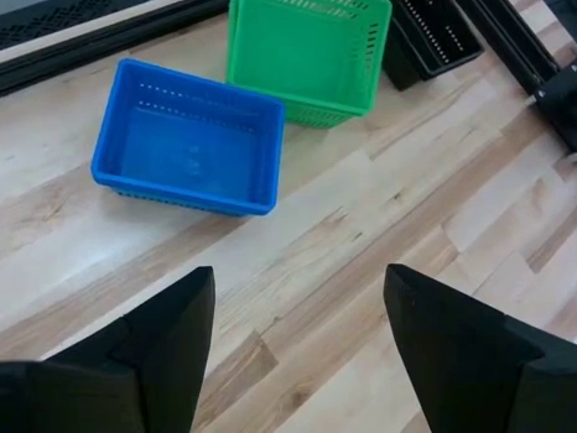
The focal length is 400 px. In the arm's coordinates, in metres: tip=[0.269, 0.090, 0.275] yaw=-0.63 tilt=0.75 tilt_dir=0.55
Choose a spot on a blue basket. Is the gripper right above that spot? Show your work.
Blue basket: at (191, 135)
Where the gripper would land: (171, 331)
Error right in the picture ~ 0.005 m
Error up in the picture ~ 0.193 m
Picture right, in the arm's axes = (cos(yaw), sin(yaw)) = (cos(-0.63), sin(-0.63)) = (0.808, -0.589)
Picture up, in the arm's axes = (-sin(yaw), cos(yaw)) = (0.589, 0.808)
Move = error right * picture right + error up * picture up = 0.005 * (0.808, -0.589) + 0.193 * (0.589, 0.808) = (0.118, 0.153) m
Target = tip + move = (0.269, 0.090) + (0.118, 0.153) = (0.387, 0.243) m
Length of the move = sqrt(0.118**2 + 0.153**2) = 0.193 m
Lined up (within 0.02 m)? 0.193 >= 0.02, so no
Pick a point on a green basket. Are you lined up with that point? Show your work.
Green basket: at (306, 31)
Where the gripper would land: (171, 331)
Error right in the picture ~ 0.123 m
Error up in the picture ~ 0.329 m
Picture right, in the arm's axes = (cos(yaw), sin(yaw)) = (cos(-0.63), sin(-0.63)) = (0.808, -0.589)
Picture up, in the arm's axes = (-sin(yaw), cos(yaw)) = (0.589, 0.808)
Move = error right * picture right + error up * picture up = 0.123 * (0.808, -0.589) + 0.329 * (0.589, 0.808) = (0.293, 0.193) m
Target = tip + move = (0.269, 0.090) + (0.293, 0.193) = (0.562, 0.283) m
Length of the move = sqrt(0.293**2 + 0.193**2) = 0.351 m
Lined up (within 0.02 m)? 0.351 >= 0.02, so no
